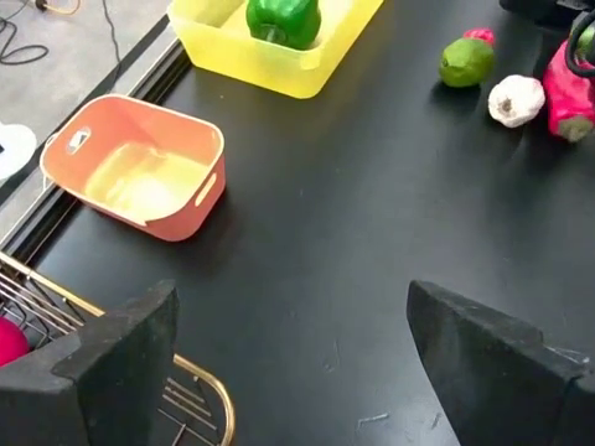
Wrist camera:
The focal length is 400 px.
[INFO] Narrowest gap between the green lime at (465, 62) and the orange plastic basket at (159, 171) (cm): 22.9
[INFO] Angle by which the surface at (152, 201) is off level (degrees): 1
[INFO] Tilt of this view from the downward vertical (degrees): 30
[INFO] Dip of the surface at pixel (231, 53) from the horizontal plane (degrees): 84
